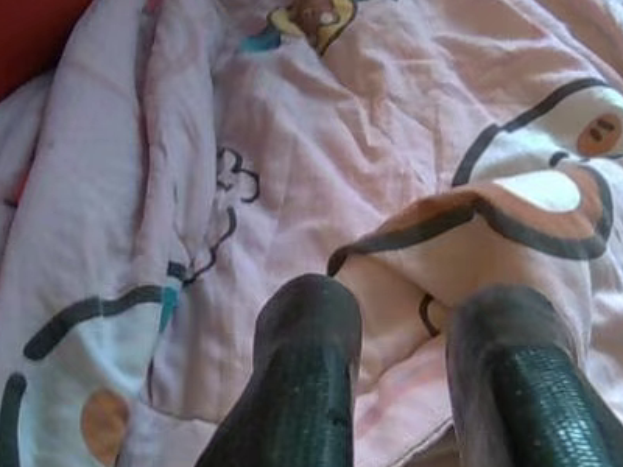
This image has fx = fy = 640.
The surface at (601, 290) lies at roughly 286 millimetres from the camera.
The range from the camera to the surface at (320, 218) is 383 millimetres.
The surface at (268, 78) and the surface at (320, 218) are 127 millimetres apart.
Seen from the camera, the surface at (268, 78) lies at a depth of 454 millimetres.
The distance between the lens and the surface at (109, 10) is 452 millimetres.
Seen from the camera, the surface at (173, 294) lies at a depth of 356 millimetres.
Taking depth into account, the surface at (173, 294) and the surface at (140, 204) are 54 millimetres apart.
